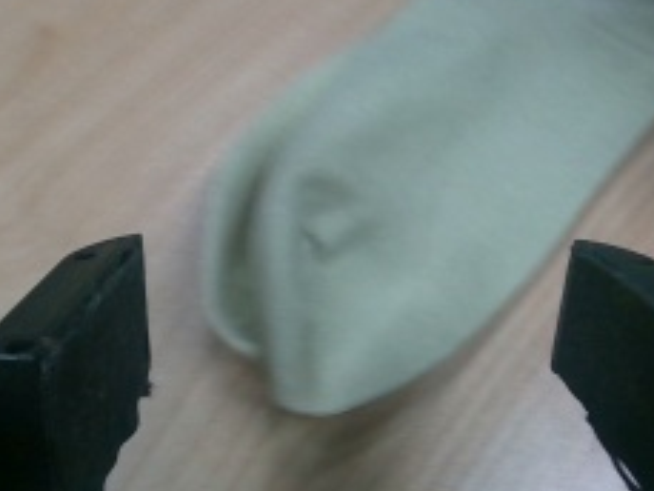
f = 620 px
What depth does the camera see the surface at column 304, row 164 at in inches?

It's 6.5 inches away.

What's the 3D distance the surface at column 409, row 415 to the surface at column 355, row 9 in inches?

Estimated: 5.1 inches.

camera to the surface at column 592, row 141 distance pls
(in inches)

I'd say 7.2 inches.

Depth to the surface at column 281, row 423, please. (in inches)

Maybe 5.4 inches.

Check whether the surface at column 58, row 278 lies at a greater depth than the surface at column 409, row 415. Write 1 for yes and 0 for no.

0

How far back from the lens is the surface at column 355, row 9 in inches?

8.0 inches.

